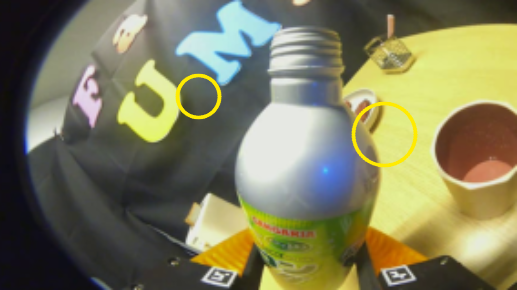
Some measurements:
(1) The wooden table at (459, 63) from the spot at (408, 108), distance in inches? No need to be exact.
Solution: 8
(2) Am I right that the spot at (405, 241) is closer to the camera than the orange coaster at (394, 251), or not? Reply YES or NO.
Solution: NO
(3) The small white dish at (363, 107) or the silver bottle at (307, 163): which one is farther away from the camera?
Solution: small white dish
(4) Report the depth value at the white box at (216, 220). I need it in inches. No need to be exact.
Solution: 17
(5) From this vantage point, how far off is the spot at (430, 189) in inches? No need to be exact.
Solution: 6
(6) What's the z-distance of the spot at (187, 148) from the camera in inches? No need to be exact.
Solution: 27
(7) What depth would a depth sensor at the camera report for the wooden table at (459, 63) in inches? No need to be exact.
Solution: 8
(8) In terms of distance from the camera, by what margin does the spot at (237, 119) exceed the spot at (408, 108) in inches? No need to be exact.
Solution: 15
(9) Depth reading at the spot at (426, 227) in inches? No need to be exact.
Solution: 6
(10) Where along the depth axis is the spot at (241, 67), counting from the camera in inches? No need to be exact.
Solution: 25
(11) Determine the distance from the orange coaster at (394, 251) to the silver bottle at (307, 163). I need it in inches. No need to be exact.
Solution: 3
